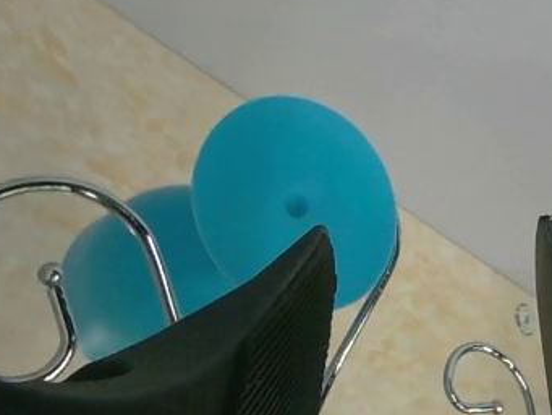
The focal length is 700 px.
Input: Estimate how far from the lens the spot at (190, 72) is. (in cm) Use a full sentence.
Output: The spot at (190, 72) has a depth from the camera of 65.6 cm.
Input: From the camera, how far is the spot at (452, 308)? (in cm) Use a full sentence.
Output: Seen from the camera, the spot at (452, 308) lies at a depth of 79.5 cm.
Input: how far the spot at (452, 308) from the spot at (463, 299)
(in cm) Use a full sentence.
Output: Going straight from the spot at (452, 308) to the spot at (463, 299) covers 2.5 cm.
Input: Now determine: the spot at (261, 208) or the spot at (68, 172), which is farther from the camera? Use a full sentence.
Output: Of the spot at (261, 208) and the spot at (68, 172), the camera is farther from the spot at (68, 172).
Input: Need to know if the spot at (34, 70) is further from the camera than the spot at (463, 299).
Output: No.
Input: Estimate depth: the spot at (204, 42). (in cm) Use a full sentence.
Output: The spot at (204, 42) sits 63.2 cm from the camera.
